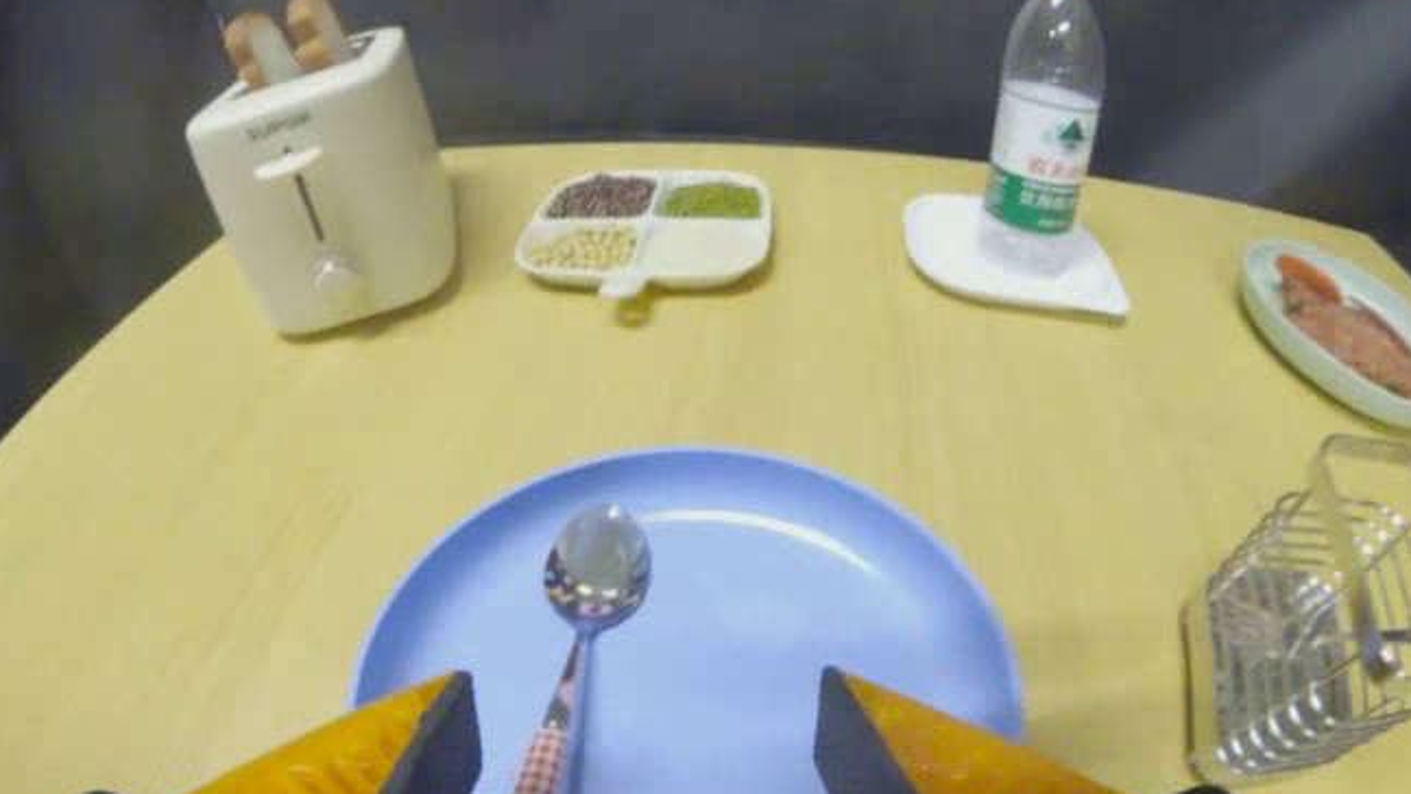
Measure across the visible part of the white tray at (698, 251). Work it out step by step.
Physical span ~ 16.6 cm
Opposite edges: (522, 234), (770, 234)
Span in pixels = 770 - 522 = 248 px
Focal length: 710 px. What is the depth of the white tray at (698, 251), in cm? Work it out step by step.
Depth = focal length * physical span / span in pixels = 710 * 16.6 / 248 = 47.5 cm
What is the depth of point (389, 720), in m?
0.12
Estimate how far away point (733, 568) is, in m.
0.26
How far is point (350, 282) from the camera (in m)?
0.40
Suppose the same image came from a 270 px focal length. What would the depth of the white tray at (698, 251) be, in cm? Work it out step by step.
Depth = focal length * physical span / span in pixels = 270 * 16.6 / 248 = 18.1 cm
